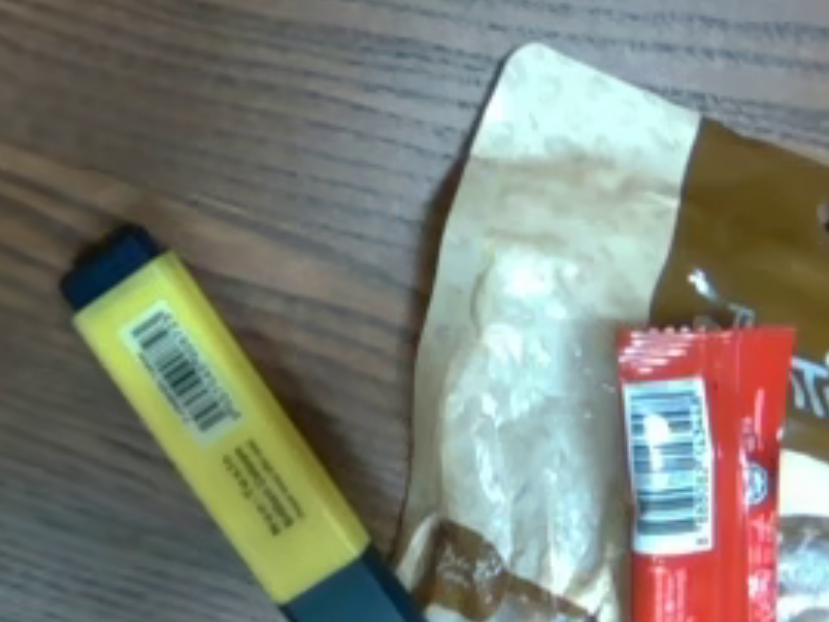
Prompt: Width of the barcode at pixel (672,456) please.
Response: 1.5 cm

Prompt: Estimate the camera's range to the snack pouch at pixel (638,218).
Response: 20.6 cm

